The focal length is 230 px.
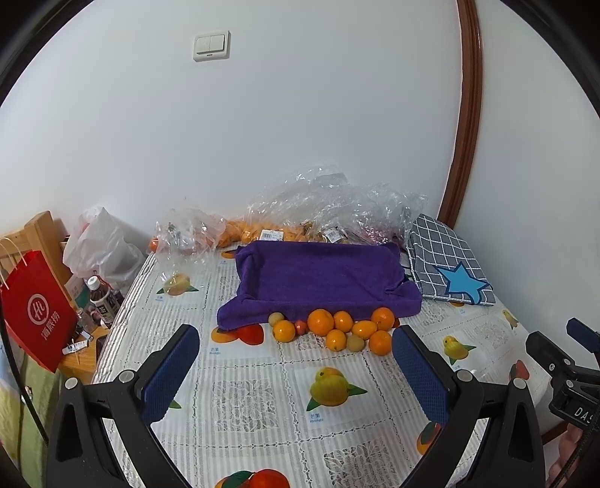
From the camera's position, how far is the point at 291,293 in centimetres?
43.2

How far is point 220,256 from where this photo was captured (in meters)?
0.524

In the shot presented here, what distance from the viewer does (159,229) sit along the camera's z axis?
0.465 m

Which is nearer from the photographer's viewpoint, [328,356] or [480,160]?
[328,356]

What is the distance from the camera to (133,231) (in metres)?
0.604

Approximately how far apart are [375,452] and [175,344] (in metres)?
0.264

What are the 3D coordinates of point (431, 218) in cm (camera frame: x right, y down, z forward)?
(42.2, -13.1, 62.7)

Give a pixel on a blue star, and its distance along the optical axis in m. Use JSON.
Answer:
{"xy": [463, 283], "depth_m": 0.454}

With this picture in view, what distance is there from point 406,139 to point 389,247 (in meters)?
0.361

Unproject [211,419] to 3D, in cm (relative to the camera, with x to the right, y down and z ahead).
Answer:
(-10.4, 19.4, 21.9)

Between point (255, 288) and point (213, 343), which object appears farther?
point (255, 288)

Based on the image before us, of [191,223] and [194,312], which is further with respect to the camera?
[191,223]

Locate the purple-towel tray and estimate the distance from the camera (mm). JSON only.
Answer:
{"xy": [319, 274], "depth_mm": 488}

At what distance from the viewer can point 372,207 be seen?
1.896ft

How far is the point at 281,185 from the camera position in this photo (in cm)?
59.9

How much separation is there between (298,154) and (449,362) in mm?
590

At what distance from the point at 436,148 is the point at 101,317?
1084 mm

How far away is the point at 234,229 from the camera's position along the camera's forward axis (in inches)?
23.18

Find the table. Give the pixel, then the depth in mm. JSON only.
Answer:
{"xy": [263, 383], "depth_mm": 276}

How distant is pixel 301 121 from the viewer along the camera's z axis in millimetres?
527
